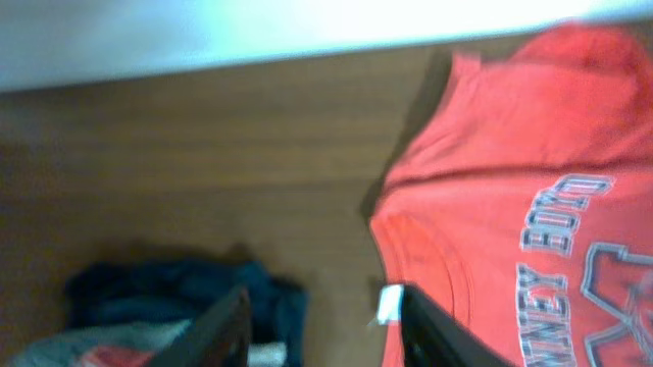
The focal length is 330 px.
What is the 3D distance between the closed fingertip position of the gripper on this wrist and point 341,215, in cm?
26.5

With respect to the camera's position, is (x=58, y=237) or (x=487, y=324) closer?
(x=487, y=324)

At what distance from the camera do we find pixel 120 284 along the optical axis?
335mm

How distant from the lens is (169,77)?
16.30 inches

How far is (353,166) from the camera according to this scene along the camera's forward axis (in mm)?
365

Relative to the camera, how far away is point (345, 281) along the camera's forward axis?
34.9 cm

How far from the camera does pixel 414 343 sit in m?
0.080

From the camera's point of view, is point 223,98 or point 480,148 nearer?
point 480,148

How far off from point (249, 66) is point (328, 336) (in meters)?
0.321

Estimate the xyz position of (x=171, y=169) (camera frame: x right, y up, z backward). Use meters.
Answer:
(-0.186, 0.018, -0.396)

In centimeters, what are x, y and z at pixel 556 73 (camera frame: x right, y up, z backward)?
(22.9, 11.1, -32.8)

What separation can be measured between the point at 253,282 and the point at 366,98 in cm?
23.4

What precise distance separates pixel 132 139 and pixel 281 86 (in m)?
0.198

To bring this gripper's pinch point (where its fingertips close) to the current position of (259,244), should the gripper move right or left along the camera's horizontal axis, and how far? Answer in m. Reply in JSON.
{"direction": "left", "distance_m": 0.074}

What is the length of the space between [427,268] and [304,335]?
0.478 ft

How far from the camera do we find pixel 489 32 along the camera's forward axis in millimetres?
363

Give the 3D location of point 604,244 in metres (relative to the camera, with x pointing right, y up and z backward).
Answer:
(0.269, -0.058, -0.318)

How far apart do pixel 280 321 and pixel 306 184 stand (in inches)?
5.69

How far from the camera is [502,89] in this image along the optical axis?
0.345 m

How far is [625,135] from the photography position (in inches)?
12.74

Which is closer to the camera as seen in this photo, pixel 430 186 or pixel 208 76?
pixel 430 186

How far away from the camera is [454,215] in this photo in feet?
1.124

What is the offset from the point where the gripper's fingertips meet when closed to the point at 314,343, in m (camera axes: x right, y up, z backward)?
(-0.012, -0.132, -0.250)

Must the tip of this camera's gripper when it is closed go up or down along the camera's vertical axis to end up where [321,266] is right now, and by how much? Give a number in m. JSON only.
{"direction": "down", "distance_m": 0.054}

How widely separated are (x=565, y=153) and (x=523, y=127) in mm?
48
